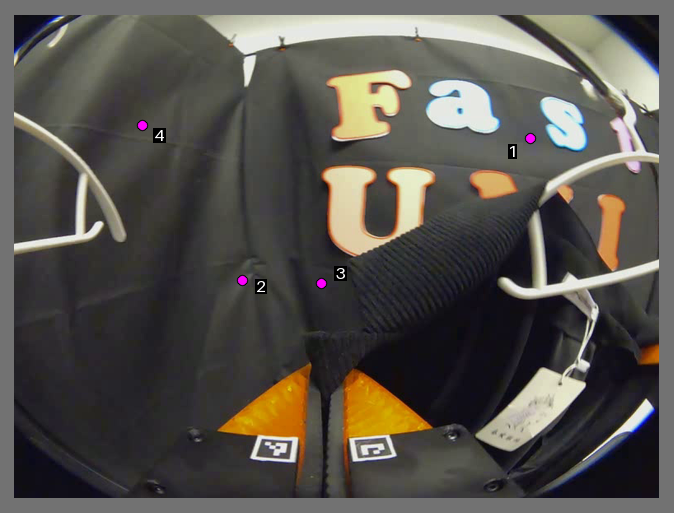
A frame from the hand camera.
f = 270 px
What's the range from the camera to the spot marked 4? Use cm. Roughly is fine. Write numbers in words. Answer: Fifty-one centimetres.
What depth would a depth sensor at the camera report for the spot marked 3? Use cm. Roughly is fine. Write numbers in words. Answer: Eighty-seven centimetres.
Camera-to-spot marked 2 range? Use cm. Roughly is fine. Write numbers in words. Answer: Eighty centimetres.
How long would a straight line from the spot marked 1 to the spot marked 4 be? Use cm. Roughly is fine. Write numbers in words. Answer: One hundred nineteen centimetres.
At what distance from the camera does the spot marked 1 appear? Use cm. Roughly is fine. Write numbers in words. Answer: Fifty-nine centimetres.
